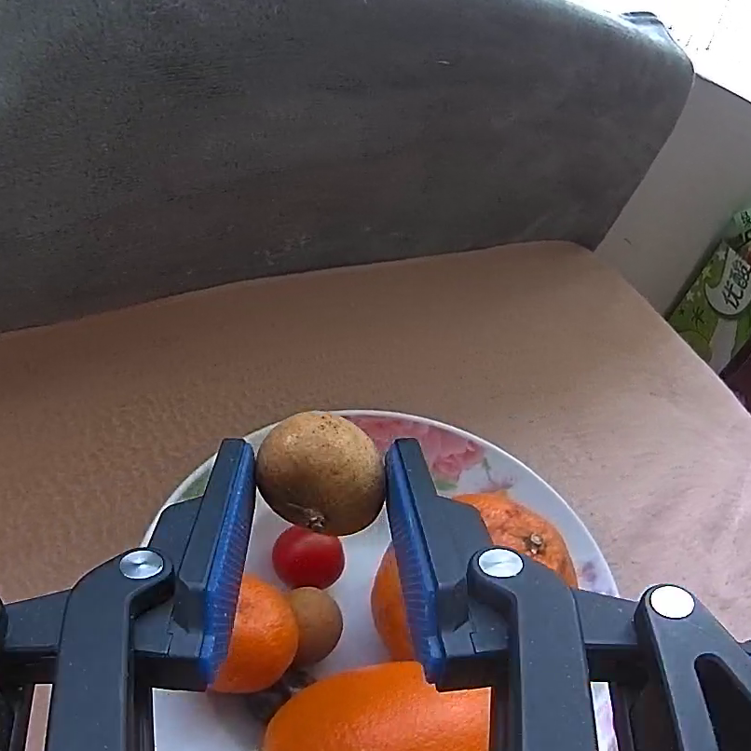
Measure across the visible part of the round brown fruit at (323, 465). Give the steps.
Actual size ≈ 2.5 cm
Edges: (304, 526), (339, 417)
Apparent size = √((339 − 304)² + (526 − 417)²) = 114 px
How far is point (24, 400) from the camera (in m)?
0.216
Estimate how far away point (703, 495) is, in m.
0.269
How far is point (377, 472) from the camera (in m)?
0.117
